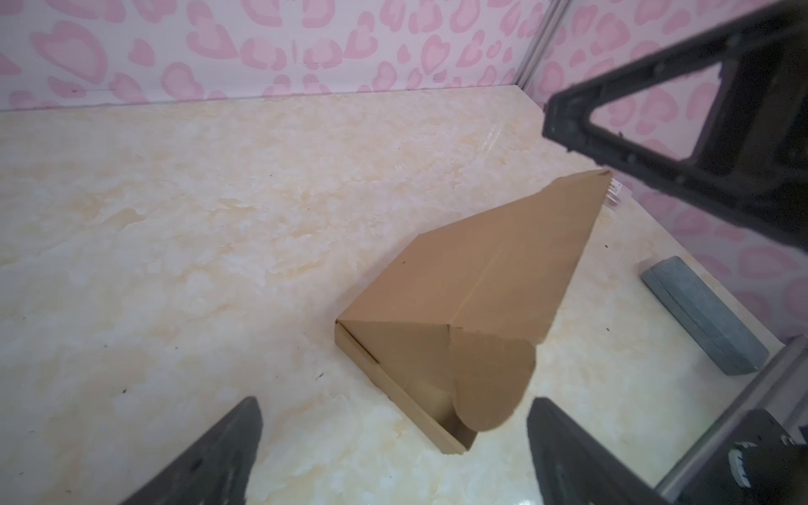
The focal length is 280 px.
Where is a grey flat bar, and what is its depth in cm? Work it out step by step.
Pixel: (704, 314)
Opposite edges: (687, 332), (722, 300)
Size in pixels = √((722 − 687)² + (332 − 300)²) = 47 px
Actual size ≈ 6.7 cm
Depth = focal length × actual size / size in pixels = 280 × 6.7 / 47 = 39.9 cm
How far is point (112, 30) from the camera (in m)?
0.400
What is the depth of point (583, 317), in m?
0.397
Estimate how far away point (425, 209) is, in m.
0.448
